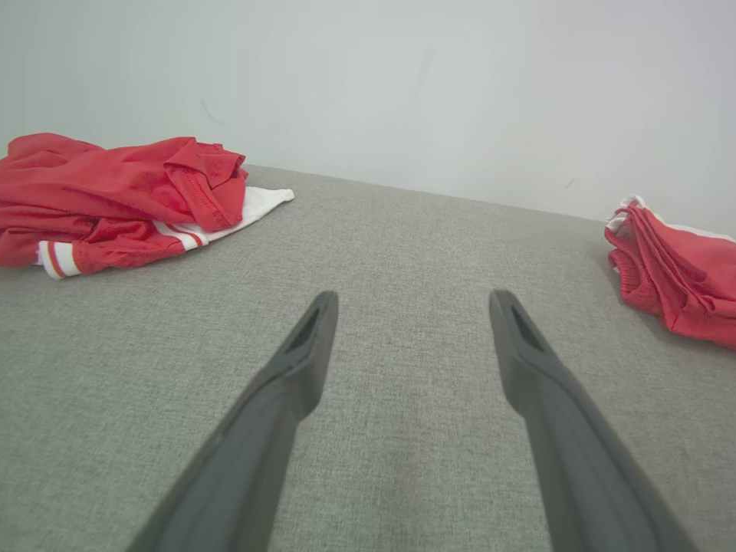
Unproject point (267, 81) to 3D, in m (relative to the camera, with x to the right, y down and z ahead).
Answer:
(-0.146, -0.286, 0.572)

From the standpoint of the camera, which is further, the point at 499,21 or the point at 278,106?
the point at 278,106

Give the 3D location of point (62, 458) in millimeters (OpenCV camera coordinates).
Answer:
(-136, 82, 170)

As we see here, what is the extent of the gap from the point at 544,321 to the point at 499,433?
0.326ft

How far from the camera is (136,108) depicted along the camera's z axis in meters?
0.61

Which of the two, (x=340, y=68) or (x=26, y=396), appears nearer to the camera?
(x=26, y=396)

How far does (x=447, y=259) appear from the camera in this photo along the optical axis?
306mm

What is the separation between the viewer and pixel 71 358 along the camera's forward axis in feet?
0.70

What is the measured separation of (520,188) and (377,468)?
1.813ft

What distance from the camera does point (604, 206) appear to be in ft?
1.96

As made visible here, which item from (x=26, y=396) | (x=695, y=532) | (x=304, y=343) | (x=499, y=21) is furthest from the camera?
(x=499, y=21)

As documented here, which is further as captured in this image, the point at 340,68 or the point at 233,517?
the point at 340,68

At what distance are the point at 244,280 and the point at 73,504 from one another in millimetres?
149

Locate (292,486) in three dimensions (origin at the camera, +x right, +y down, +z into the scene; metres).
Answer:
(-0.033, 0.093, 0.164)

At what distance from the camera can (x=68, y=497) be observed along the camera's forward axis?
6.23 inches

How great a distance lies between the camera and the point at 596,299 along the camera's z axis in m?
0.28

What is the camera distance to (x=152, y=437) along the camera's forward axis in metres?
0.18

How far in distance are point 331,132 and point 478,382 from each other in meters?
0.50

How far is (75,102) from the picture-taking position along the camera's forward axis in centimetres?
61.8

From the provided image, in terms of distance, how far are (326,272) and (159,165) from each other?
158mm

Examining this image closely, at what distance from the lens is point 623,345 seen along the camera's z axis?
0.778 ft

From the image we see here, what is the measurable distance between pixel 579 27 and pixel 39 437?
679 millimetres

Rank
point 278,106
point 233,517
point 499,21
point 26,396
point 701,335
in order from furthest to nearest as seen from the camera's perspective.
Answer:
point 278,106, point 499,21, point 701,335, point 26,396, point 233,517
